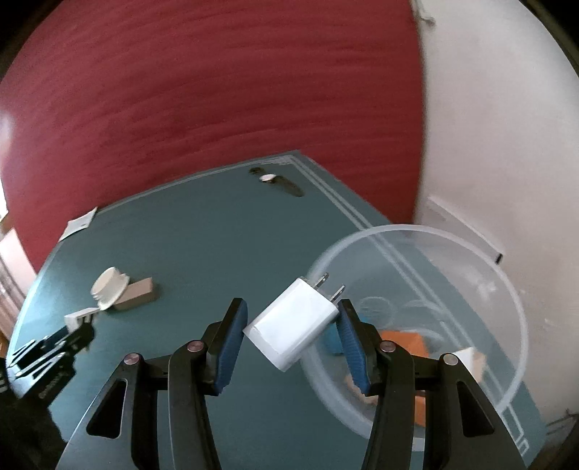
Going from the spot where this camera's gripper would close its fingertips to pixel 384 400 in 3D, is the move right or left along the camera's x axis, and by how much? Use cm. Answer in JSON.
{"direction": "right", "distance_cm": 2.6}

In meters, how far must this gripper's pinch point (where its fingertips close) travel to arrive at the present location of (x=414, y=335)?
0.100

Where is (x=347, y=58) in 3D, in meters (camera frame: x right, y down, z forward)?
(0.164, -0.533, 0.454)

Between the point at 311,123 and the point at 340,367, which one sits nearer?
the point at 340,367

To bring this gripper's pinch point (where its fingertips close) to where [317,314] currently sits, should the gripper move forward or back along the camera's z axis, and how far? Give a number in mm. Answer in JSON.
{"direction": "back", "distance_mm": 27}

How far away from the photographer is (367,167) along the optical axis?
0.678m

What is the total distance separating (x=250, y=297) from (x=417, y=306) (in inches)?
6.66

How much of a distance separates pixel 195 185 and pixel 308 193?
27.3 centimetres

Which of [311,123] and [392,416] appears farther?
[311,123]

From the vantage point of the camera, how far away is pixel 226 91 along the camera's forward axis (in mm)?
448

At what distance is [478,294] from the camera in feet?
0.583

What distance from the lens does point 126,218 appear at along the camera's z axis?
0.403m

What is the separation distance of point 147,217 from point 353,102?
2.035ft

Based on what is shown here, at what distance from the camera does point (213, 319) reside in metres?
0.203

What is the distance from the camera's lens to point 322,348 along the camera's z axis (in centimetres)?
15.5

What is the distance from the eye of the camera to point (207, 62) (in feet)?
1.264

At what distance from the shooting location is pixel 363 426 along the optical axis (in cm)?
9.3

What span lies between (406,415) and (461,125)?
0.825 meters

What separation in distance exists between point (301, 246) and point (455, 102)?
74.2 centimetres

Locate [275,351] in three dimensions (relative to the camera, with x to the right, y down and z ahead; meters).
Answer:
(-0.006, 0.049, 0.096)

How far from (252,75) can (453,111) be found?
64.8 centimetres

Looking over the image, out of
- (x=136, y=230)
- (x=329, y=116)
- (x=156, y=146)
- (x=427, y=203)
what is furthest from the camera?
(x=427, y=203)

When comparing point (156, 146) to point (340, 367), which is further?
point (156, 146)

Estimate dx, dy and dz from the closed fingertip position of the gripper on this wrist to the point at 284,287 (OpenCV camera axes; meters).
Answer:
(-0.006, 0.007, 0.099)

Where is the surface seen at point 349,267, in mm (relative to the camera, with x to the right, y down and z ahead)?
(60, 22, 217)

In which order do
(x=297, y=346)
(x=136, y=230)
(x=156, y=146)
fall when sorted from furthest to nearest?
(x=156, y=146), (x=136, y=230), (x=297, y=346)

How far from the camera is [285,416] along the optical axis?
12.9 cm
